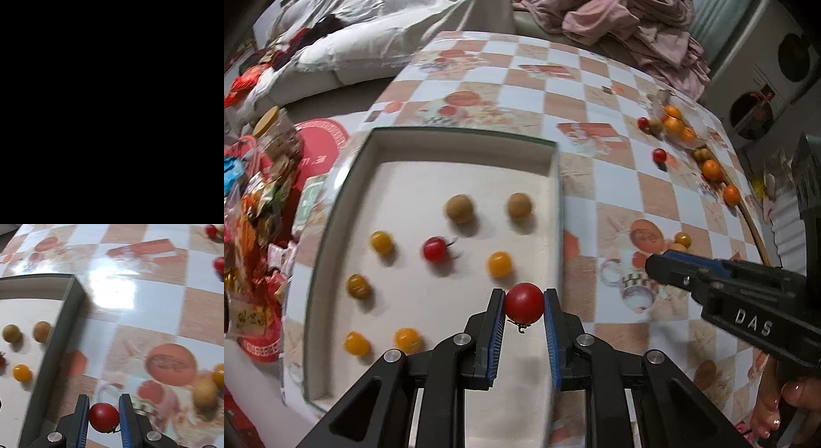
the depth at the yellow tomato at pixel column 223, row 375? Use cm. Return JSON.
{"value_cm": 14.5}
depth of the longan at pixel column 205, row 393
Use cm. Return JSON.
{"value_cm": 14.1}
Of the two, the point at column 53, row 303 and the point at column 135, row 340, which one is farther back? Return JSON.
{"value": "point at column 53, row 303"}
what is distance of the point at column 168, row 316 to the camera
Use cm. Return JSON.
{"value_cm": 19.8}
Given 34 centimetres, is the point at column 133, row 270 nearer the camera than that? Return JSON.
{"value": true}
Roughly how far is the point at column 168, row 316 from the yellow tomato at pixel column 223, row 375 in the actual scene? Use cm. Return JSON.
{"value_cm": 8.5}
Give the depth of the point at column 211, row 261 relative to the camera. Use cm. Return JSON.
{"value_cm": 20.9}
